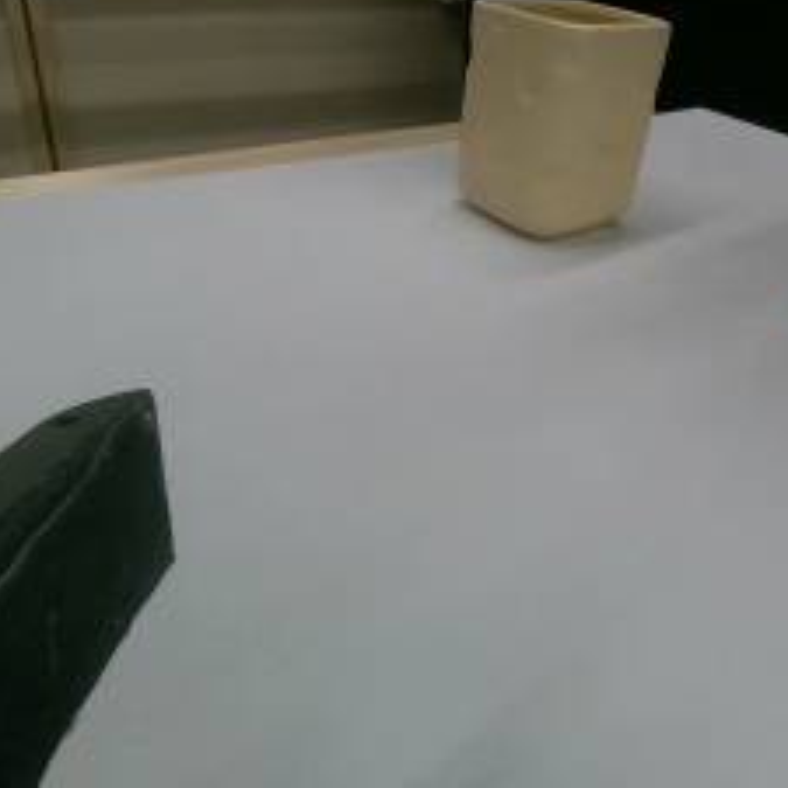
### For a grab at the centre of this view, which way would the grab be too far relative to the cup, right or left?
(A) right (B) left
(B) left

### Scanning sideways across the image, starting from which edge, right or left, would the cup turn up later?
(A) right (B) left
(B) left

